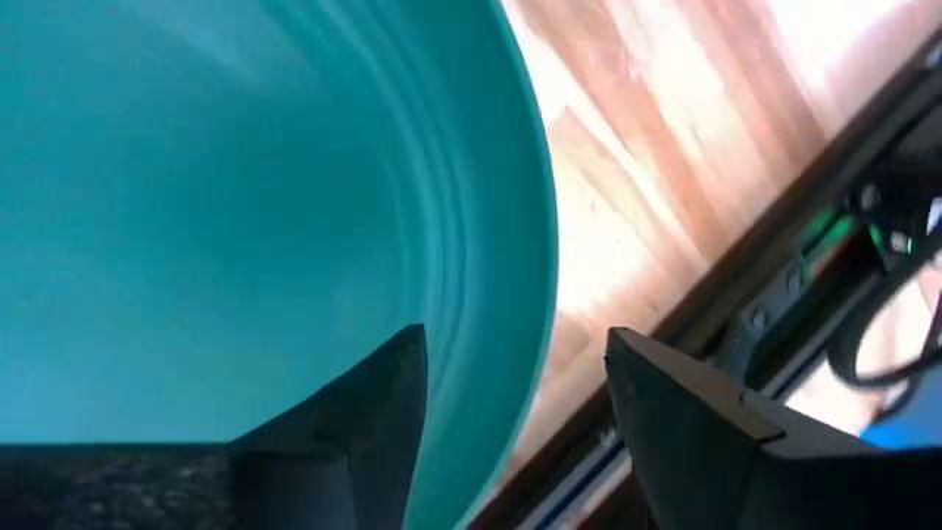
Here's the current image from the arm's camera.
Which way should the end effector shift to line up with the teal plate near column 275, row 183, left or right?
Left

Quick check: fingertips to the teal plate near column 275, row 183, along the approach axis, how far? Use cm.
3.3 centimetres

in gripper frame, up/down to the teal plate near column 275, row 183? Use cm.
3.2 centimetres up

